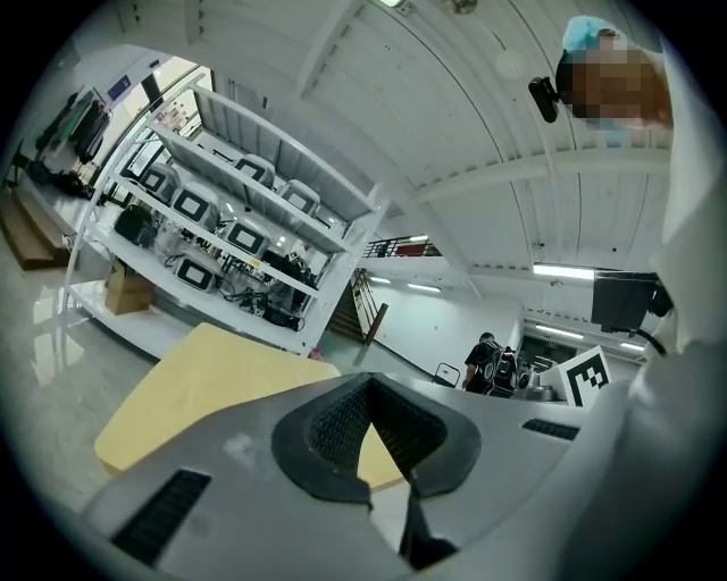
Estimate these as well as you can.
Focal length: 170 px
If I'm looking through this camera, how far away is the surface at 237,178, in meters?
0.805
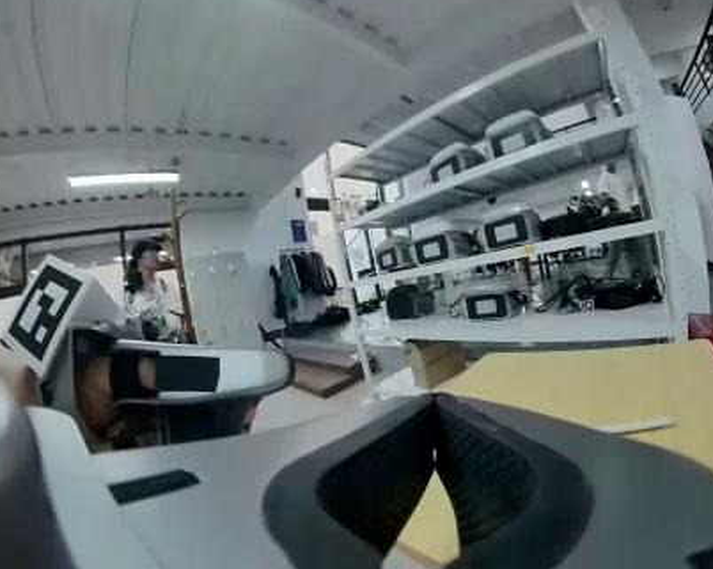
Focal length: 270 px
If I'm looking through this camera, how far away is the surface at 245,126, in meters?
2.722
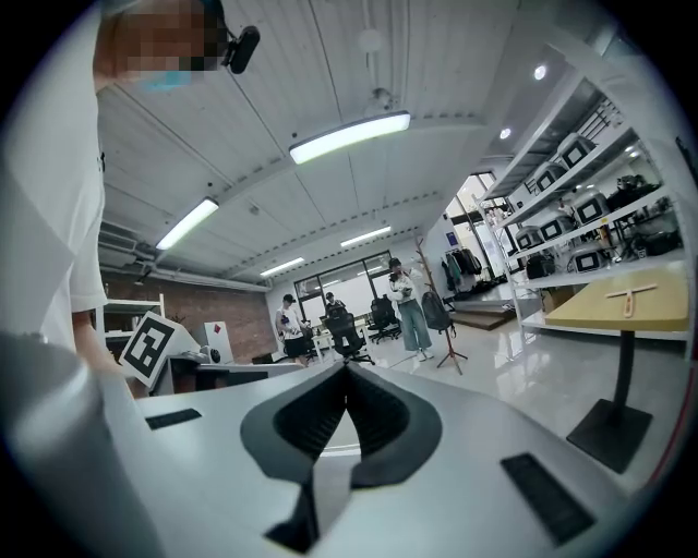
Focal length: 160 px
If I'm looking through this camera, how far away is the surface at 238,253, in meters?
3.196
